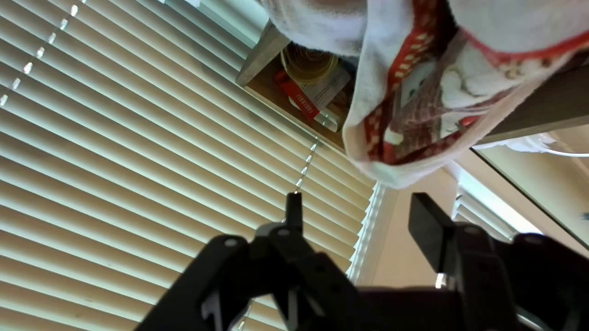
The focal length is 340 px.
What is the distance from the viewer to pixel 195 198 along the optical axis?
402 millimetres

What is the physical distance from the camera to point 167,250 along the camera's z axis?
0.38 metres

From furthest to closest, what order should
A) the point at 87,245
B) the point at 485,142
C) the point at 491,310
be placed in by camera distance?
1. the point at 87,245
2. the point at 485,142
3. the point at 491,310

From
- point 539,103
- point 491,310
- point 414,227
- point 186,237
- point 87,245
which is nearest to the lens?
point 491,310

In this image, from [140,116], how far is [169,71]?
65 millimetres

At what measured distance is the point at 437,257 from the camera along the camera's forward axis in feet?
0.45

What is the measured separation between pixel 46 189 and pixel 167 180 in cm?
11.2

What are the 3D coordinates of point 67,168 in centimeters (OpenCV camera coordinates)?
(-23.1, 0.0, 34.1)

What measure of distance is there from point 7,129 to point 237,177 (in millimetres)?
232

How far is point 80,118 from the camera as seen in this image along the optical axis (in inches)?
13.76

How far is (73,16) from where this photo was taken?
35.4cm

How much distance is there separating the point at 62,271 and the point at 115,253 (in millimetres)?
47

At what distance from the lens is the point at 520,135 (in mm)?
277

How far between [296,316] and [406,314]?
0.04 metres

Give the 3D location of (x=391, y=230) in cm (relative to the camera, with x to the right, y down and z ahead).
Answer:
(14.7, 9.7, 52.7)

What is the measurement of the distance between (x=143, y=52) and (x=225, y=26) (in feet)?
0.36

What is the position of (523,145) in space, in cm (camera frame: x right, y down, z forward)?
(32.9, -3.3, 49.0)

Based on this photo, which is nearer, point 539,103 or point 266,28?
point 539,103

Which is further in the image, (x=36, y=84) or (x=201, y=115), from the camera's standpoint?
(x=201, y=115)

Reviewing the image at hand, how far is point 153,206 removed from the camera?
0.38 meters

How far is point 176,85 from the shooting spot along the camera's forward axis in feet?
1.33

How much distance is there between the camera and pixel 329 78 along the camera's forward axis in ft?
1.30

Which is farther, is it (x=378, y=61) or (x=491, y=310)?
(x=378, y=61)
